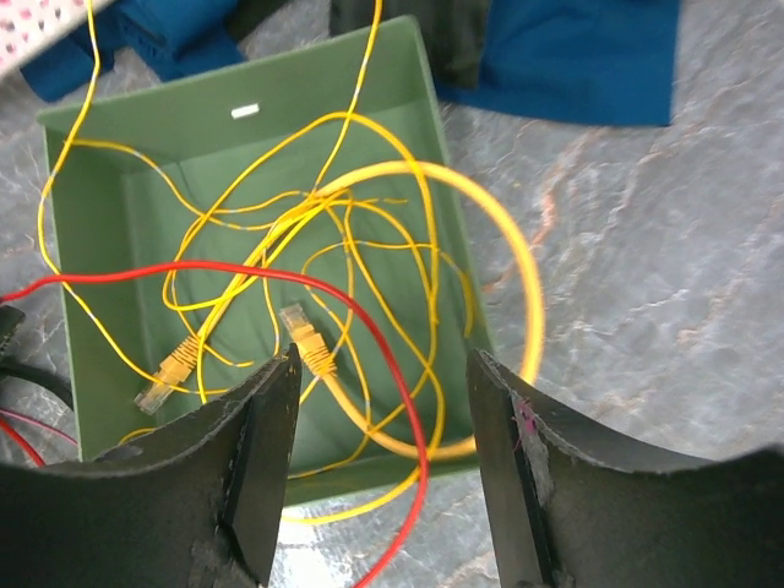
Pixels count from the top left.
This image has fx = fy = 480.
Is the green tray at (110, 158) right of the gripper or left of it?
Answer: Left.
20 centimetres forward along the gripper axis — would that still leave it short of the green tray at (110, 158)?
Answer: Nope.
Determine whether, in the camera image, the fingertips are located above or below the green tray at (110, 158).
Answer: Below.
